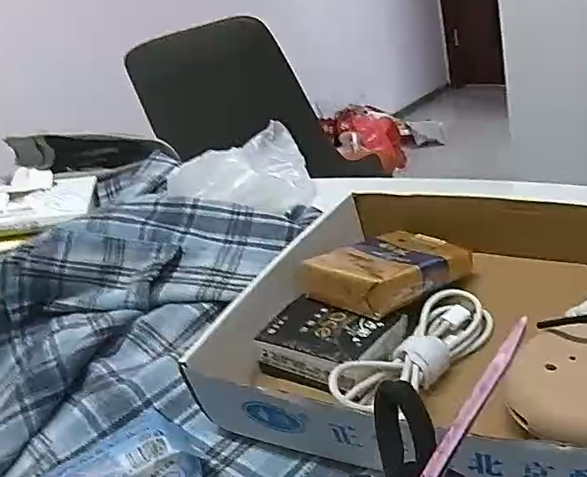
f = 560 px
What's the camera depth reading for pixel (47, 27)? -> 1.646 m
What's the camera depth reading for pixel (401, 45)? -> 3.530 m
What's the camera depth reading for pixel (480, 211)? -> 0.332 m
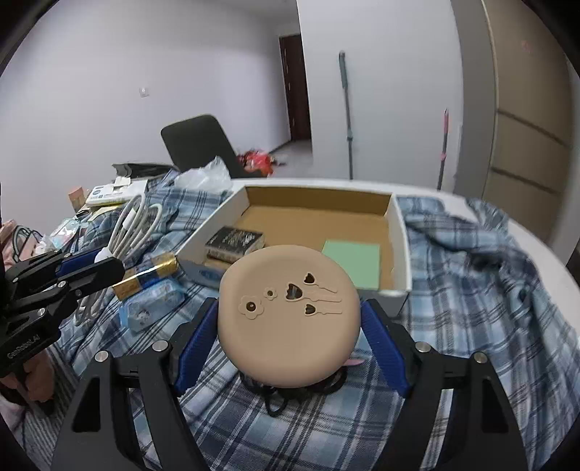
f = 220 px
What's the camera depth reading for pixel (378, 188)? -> 0.415 m
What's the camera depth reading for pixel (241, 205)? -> 0.357 m
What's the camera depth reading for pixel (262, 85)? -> 2.802 m
